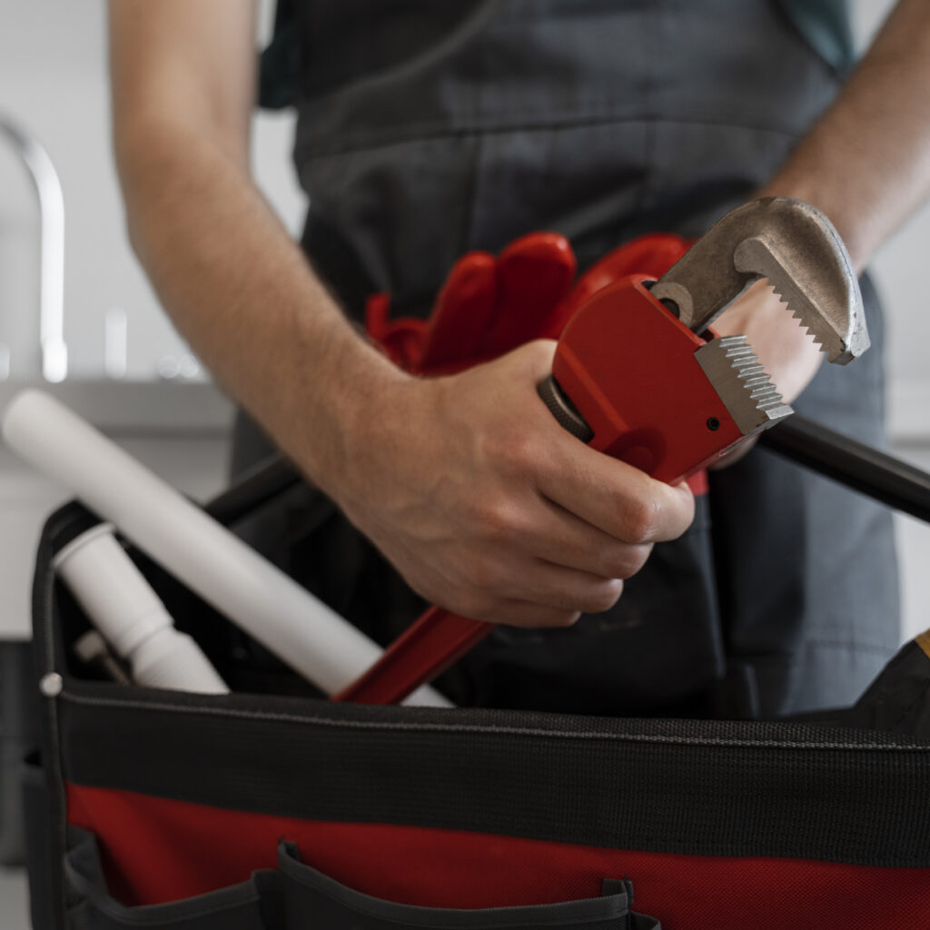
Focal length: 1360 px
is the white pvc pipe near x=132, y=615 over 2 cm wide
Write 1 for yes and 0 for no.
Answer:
1
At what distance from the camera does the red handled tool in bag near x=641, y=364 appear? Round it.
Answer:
59 cm
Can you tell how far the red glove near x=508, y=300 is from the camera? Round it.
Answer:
74 cm
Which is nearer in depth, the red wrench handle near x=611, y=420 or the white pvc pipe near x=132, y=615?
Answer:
the red wrench handle
